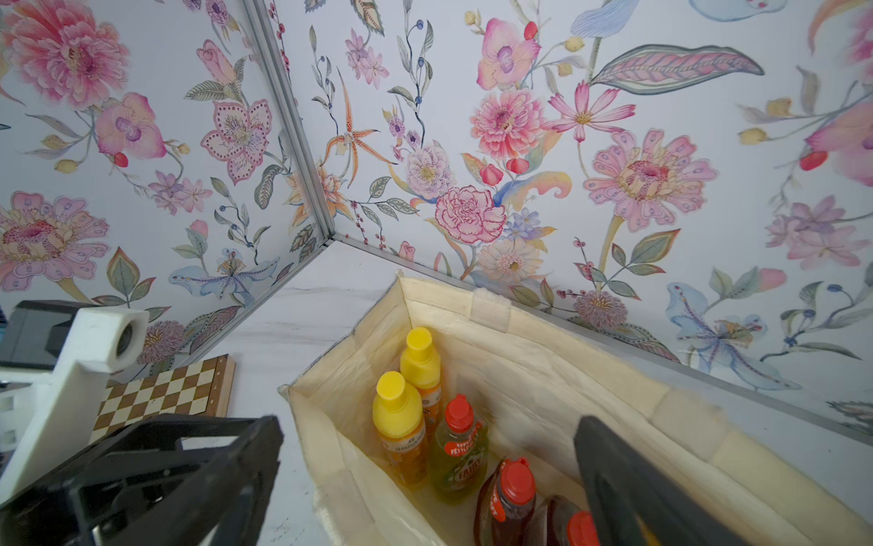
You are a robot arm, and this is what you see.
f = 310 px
**distance left right from fingers to the red-capped bottle at [507, 493]? Roughly is fine. Reply in plain English.**
Close to 7 cm right.

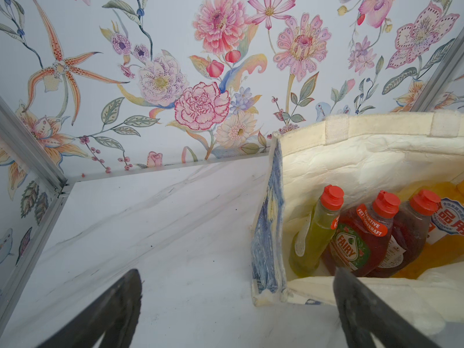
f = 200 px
**distance left right from fingers to the Fairy-labelled dark red bottle at [356, 250]? Roughly is fine. Reply in plain English.**
Close to 19 cm right.

